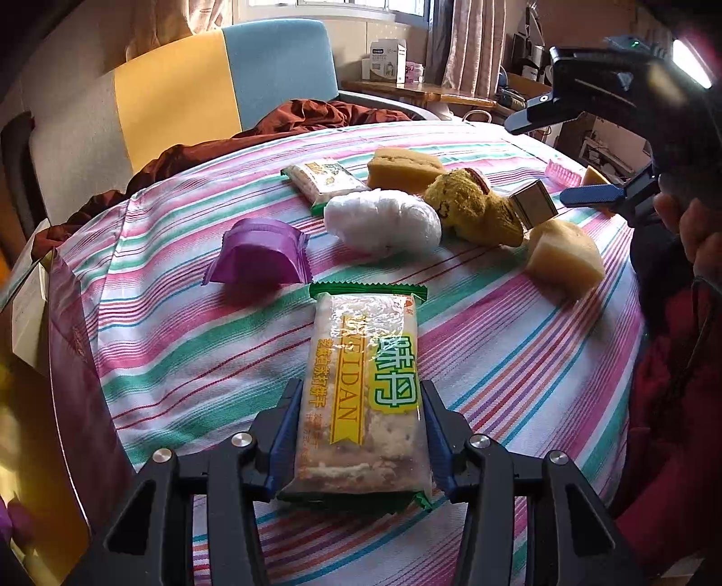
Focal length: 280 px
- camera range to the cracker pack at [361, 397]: 10 centimetres.
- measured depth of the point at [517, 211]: 17 centimetres.
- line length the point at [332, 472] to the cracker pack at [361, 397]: 3 centimetres.
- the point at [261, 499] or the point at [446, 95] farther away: The point at [446, 95].
